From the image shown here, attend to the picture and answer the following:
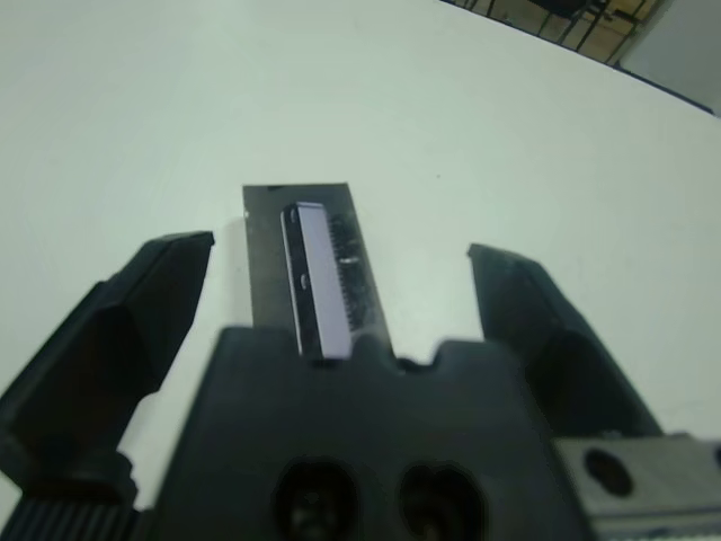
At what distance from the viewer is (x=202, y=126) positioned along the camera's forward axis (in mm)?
213

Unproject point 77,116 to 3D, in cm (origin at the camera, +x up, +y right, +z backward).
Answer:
(9.5, -16.1, -20.1)

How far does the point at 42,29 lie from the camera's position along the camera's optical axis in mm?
240

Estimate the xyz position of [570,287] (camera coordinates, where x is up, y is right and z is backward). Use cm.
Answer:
(-1.0, 13.7, -19.7)

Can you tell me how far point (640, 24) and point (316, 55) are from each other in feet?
8.910

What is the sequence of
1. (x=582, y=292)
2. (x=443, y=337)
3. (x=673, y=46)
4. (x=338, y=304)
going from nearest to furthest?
(x=338, y=304) < (x=443, y=337) < (x=582, y=292) < (x=673, y=46)

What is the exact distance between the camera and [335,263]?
149 millimetres

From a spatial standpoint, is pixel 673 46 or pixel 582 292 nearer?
pixel 582 292

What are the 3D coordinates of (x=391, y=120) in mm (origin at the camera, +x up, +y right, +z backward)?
(114, 38, -250)

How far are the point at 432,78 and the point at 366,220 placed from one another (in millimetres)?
176

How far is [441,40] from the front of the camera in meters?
0.326

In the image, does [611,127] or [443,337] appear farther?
[611,127]

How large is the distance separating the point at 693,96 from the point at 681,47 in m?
0.317

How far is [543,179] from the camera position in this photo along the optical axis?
0.801ft

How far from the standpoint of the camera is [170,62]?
24.1 cm

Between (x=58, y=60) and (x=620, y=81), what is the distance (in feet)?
1.705

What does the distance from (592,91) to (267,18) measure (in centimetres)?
32.1

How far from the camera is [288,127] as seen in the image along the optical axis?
226 mm

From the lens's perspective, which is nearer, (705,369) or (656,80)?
(705,369)

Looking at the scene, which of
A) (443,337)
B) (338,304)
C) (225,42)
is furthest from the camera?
(225,42)

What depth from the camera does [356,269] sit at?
14.9 cm

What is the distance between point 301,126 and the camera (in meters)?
0.229

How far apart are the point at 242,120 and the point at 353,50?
0.137 meters
